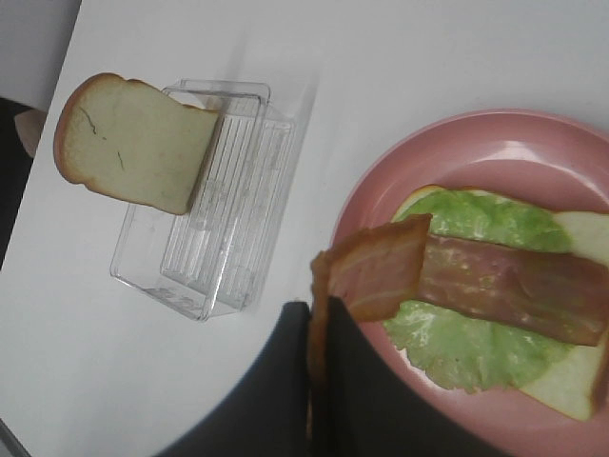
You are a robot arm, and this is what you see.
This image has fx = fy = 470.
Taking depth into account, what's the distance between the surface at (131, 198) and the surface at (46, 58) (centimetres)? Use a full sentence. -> Going straight from the surface at (131, 198) to the surface at (46, 58) covers 40.5 cm.
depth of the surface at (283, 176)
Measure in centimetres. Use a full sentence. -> Along the camera's viewing axis, the surface at (283, 176) is 40.5 cm out.
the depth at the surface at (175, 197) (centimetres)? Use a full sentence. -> The distance between the lens and the surface at (175, 197) is 44.6 cm.
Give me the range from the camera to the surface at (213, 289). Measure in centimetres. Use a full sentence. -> The surface at (213, 289) lies at roughly 37.3 cm from the camera.
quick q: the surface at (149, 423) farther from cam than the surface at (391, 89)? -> yep
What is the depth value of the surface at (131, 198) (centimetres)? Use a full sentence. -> The z-distance from the camera to the surface at (131, 198) is 41.3 cm.
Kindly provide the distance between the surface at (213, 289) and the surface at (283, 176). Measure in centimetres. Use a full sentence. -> A string stretched from the surface at (213, 289) to the surface at (283, 176) would measure 11.0 cm.
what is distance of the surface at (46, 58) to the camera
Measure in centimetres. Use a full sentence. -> In this image, the depth of the surface at (46, 58) is roughly 68.4 cm.
